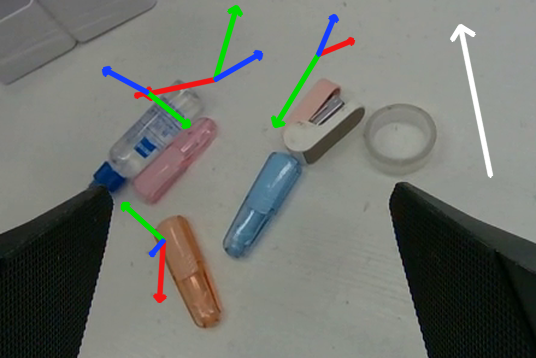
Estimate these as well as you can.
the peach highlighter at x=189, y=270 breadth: 1.0 in
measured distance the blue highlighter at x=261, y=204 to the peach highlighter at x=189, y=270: 2.8 in
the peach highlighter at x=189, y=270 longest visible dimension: 3.3 in
